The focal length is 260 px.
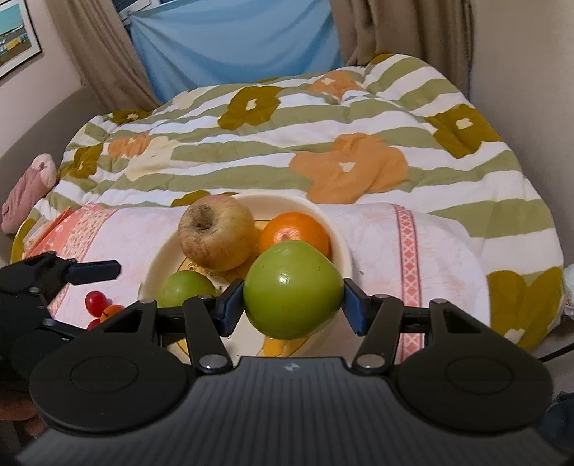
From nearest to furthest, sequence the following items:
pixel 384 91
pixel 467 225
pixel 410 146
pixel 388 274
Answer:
1. pixel 388 274
2. pixel 467 225
3. pixel 410 146
4. pixel 384 91

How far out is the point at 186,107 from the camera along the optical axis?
1.104 m

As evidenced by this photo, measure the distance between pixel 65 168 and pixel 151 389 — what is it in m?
1.452

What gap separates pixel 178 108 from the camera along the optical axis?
1142mm

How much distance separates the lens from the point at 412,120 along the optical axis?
627mm

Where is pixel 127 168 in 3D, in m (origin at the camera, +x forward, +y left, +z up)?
(0.885, 0.632, 0.201)

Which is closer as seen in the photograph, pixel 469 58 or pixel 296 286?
pixel 296 286

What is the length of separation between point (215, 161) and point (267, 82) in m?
0.568

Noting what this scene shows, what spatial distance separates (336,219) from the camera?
277 millimetres

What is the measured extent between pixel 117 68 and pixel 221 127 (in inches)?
38.31

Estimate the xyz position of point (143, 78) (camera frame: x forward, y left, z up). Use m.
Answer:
(1.254, 0.872, 0.842)

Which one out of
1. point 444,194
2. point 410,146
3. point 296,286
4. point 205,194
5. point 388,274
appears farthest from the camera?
point 205,194

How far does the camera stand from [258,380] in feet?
0.168

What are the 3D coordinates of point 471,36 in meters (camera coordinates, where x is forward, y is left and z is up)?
(0.759, -0.800, 0.815)

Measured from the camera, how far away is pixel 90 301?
0.791 ft

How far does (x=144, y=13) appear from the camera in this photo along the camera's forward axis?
3.341 feet

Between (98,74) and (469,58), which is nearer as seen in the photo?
(469,58)

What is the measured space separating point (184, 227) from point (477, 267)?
0.259m

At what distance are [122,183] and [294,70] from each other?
3.334 ft

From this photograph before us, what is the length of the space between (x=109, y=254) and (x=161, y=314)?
0.320 metres

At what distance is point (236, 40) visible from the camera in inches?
46.14

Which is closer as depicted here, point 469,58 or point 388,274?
point 388,274

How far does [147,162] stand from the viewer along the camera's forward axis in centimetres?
85.2
